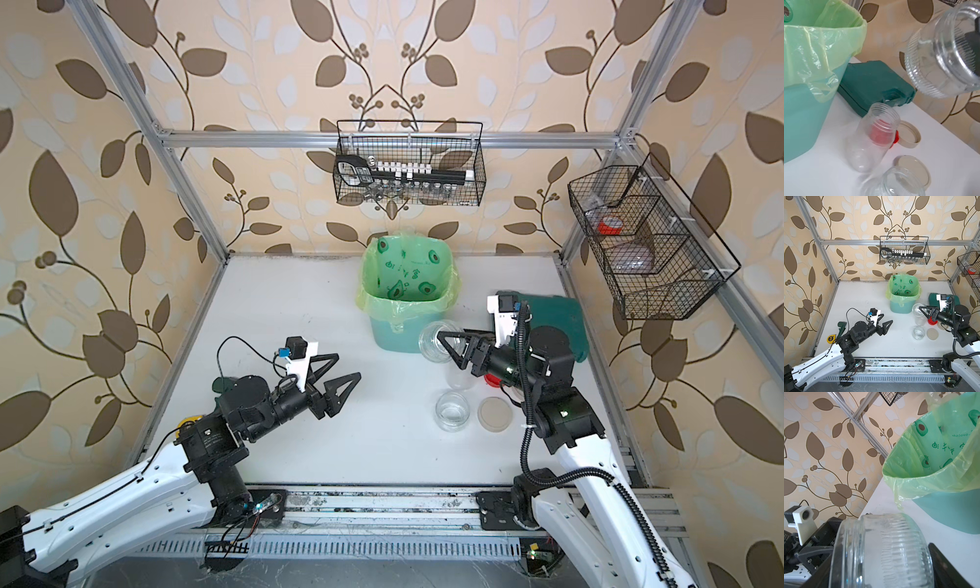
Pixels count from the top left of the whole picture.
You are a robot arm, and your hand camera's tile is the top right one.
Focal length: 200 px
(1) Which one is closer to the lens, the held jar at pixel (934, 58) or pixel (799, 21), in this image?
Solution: the held jar at pixel (934, 58)
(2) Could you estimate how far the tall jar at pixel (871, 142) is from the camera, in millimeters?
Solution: 381 millimeters
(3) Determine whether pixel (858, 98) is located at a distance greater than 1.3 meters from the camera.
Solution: nope
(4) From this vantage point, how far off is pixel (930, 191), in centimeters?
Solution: 46.7 centimeters
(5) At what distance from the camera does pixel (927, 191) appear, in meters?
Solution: 0.466 meters
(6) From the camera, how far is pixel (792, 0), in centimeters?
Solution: 36.5 centimeters
